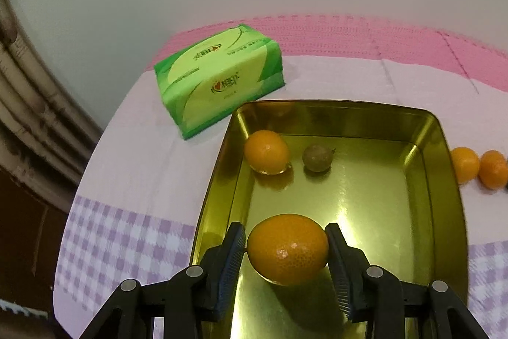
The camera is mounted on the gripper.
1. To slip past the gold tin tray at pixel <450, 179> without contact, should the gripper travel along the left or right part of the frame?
Left
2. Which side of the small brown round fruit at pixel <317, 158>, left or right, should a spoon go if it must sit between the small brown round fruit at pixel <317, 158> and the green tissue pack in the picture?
Left
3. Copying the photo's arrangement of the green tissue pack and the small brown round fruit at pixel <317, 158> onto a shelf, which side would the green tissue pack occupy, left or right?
Left
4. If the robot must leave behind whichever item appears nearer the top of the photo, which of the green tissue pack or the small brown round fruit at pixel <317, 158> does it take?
The small brown round fruit
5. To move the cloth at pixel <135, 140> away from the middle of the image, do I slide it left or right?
Left
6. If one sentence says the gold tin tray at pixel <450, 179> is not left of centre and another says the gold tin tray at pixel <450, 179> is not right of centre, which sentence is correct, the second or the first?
The first
